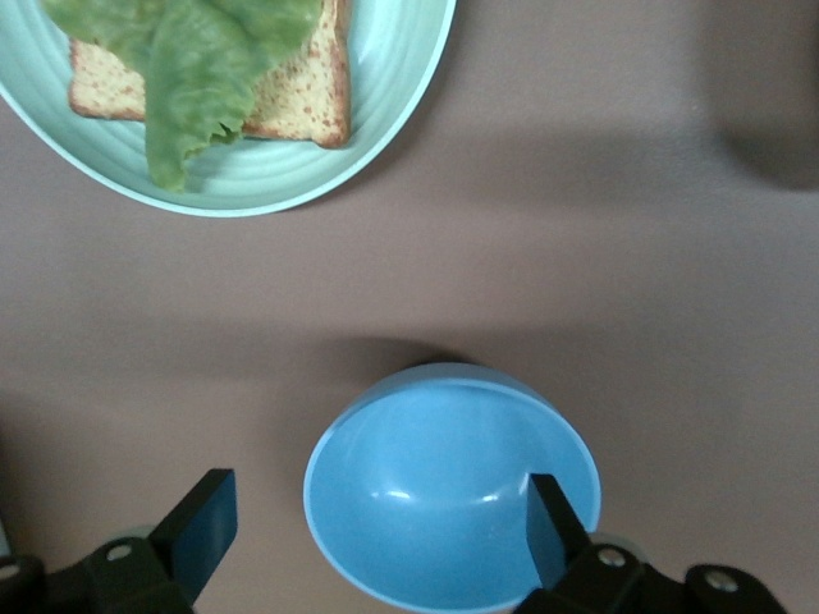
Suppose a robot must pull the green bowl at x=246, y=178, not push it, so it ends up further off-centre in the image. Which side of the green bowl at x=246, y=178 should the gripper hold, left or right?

left

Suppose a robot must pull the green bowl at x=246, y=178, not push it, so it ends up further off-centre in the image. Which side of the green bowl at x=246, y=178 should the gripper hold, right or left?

left

